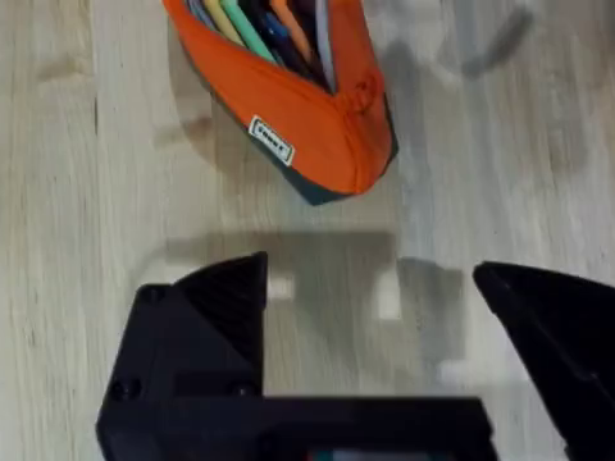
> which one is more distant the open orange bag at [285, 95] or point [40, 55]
point [40, 55]
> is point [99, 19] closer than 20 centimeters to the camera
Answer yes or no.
no
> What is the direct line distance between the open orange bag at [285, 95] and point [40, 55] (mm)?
223 millimeters
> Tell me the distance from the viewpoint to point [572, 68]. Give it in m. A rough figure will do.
0.37 meters
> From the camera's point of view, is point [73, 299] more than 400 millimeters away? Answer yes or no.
no
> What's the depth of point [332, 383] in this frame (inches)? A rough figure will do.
13 inches
